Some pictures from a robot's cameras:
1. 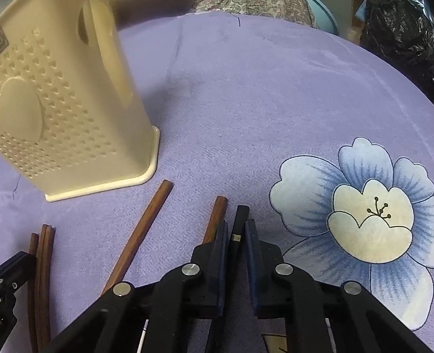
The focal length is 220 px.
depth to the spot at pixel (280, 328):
93 mm
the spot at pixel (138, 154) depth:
154 mm
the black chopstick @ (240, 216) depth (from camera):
132 mm
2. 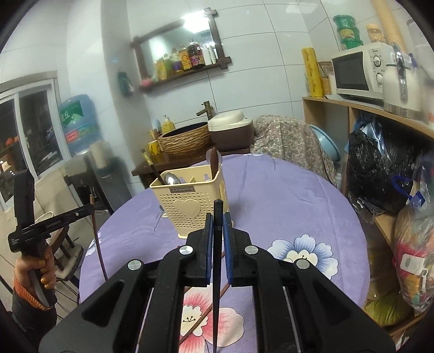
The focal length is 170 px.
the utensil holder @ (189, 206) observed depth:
315 mm
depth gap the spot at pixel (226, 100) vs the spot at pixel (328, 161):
341 mm
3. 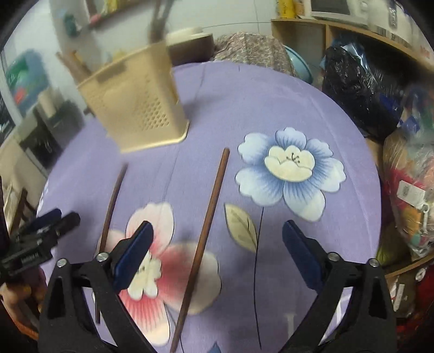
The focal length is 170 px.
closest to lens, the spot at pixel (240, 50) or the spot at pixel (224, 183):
the spot at pixel (224, 183)
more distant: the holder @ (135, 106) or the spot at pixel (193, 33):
the spot at pixel (193, 33)
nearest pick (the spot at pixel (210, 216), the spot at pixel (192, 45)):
the spot at pixel (210, 216)
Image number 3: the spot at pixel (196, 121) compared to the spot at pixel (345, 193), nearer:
the spot at pixel (345, 193)
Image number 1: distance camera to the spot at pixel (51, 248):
144 mm
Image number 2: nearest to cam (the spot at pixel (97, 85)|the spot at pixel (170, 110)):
the spot at pixel (97, 85)
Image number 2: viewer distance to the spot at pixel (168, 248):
353 mm
